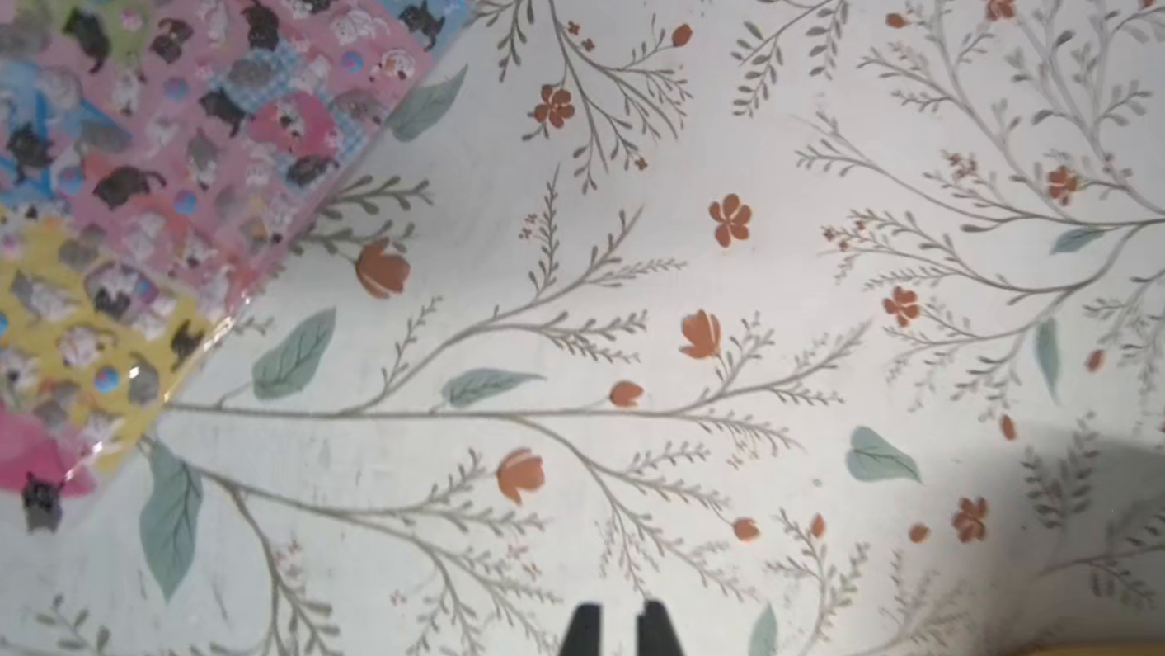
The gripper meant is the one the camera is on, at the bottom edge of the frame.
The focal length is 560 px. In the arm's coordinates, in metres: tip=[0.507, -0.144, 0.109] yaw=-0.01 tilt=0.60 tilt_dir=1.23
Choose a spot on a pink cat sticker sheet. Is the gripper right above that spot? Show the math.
Pink cat sticker sheet: pixel (91, 168)
Going straight down, the gripper lands at: (559, 511)
Gap right in the picture ≈ -0.133 m
Gap up in the picture ≈ 0.097 m
Picture right, in the arm's axes = (cos(yaw), sin(yaw)) = (cos(-0.01), sin(-0.01)) = (1.000, -0.010)
Picture up, in the arm's axes = (-sin(yaw), cos(yaw)) = (0.010, 1.000)
Move = gap right · picture right + gap up · picture up = -0.133 · (1.000, -0.010) + 0.097 · (0.010, 1.000) = (-0.132, 0.098) m
Target = tip + move = (0.507, -0.144) + (-0.132, 0.098) = (0.375, -0.046) m
Length of the move = √((-0.132)² + 0.098²) = 0.164 m
Lined up (within 0.02 m)? 0.164 ≥ 0.02, so no
